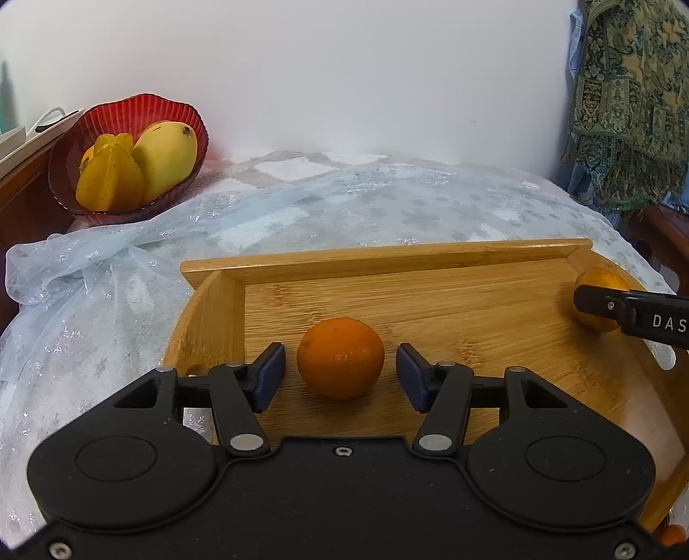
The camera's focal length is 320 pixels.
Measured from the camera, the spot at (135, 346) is 16.9 cm away.
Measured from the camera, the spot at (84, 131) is 28.9 cm away.
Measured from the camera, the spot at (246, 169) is 40.8 cm away.
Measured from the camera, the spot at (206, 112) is 42.6 cm away.
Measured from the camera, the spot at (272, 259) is 20.7 cm away.
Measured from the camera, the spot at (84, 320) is 18.0 cm away.
